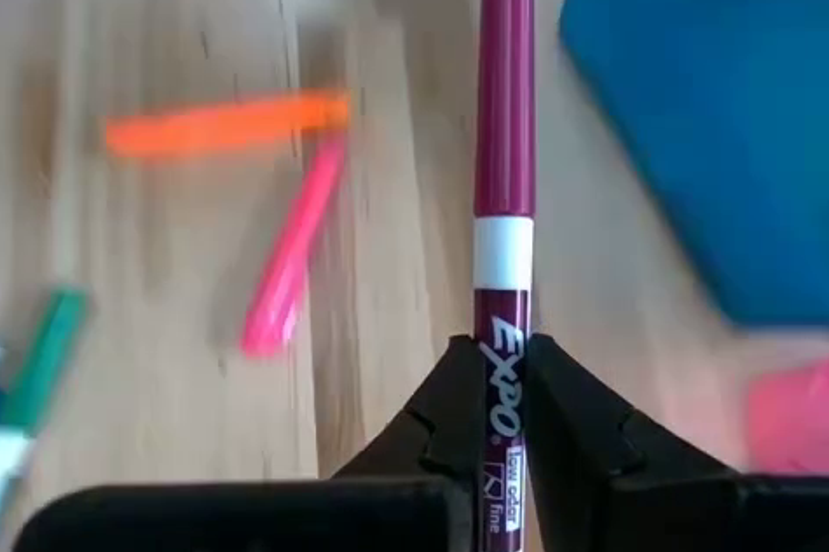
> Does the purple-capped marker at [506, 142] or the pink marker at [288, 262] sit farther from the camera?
the pink marker
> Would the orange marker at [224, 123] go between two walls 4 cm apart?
yes
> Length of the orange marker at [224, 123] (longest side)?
~8.9 cm
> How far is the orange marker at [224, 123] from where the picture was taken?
~21.0 cm
